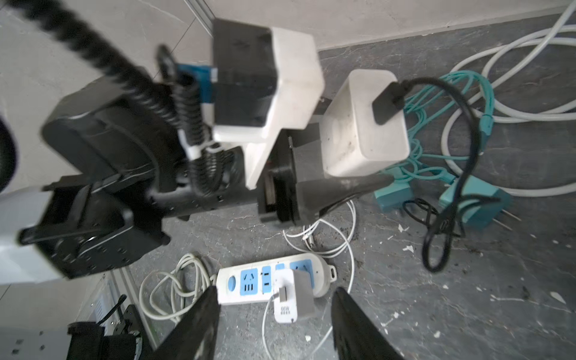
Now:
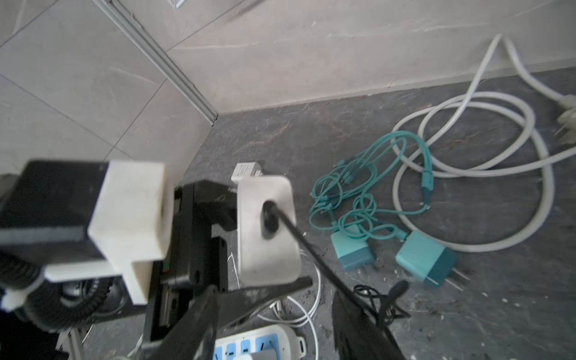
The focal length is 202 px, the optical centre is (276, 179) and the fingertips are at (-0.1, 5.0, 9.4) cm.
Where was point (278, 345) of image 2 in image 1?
[312, 269]
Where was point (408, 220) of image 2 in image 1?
[456, 165]
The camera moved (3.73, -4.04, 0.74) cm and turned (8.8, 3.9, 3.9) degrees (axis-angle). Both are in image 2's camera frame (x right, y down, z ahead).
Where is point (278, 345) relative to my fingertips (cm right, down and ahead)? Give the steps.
Same point in image 1: (312, 269)
Lens distortion: small, but non-square pixels can throw off triangulation
Depth by eye ≈ 24.8 cm
Right of the camera ≈ 0.4 cm
Down from the camera ≈ 19.2 cm
Offset = (right, down, depth) − fingertips = (0.4, 19.2, 24.8) − (-0.1, 5.0, 9.4) = (0.5, 14.2, 15.4) cm
Between the fingers? no
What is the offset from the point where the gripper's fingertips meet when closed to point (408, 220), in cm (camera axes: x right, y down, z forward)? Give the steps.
Same point in image 1: (456, 165)
Lens distortion: small, but non-square pixels can throw off triangulation
Depth by eye ≈ 26.0 cm
Right of the camera ≈ 17.1 cm
Down from the camera ≈ 4.9 cm
Offset = (right, down, depth) − fingertips = (17.1, 4.9, 26.0) − (-0.1, 5.0, 9.4) = (17.2, -0.1, 16.6) cm
Between the fingers? no
